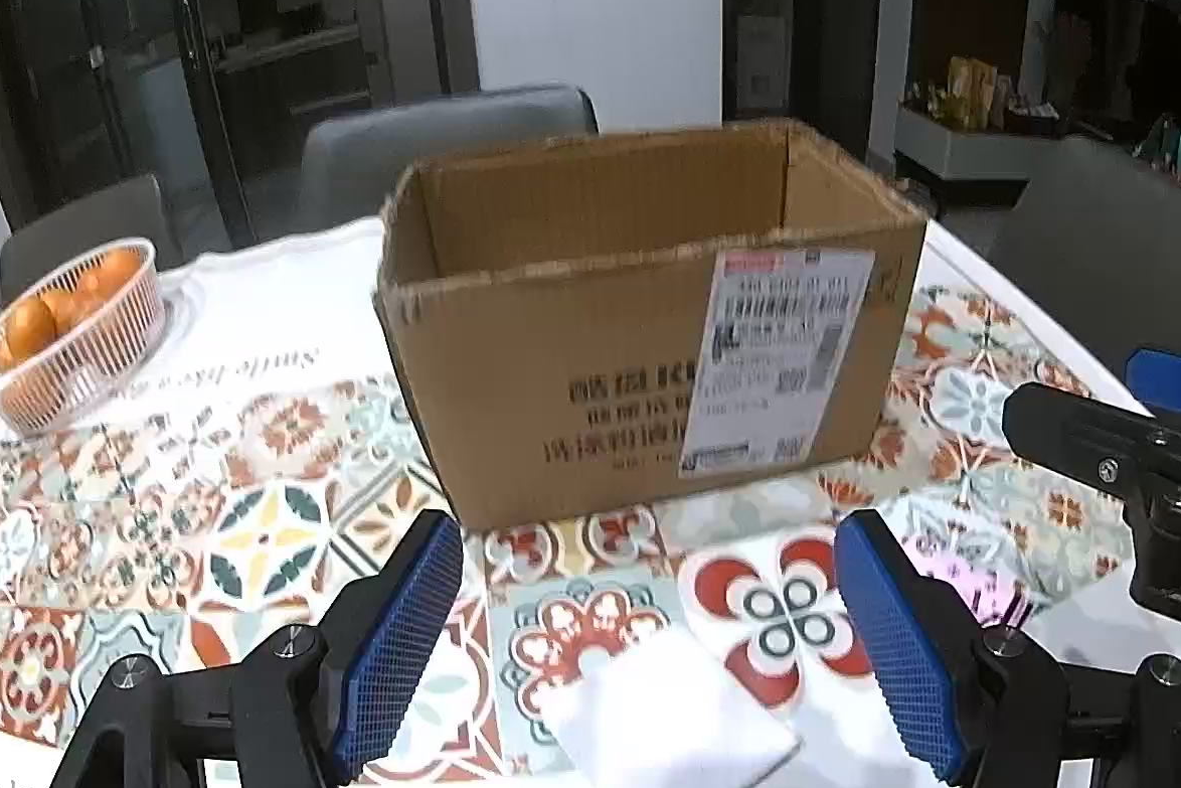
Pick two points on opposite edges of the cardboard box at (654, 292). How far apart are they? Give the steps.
Actual size ≈ 20.1 cm
Edge pixels: (629, 135), (688, 493)
Apparent size = √((688 − 629)² + (493 − 135)²) = 363 px
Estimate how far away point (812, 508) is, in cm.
31.0
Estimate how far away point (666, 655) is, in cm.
24.6
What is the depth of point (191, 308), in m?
0.509
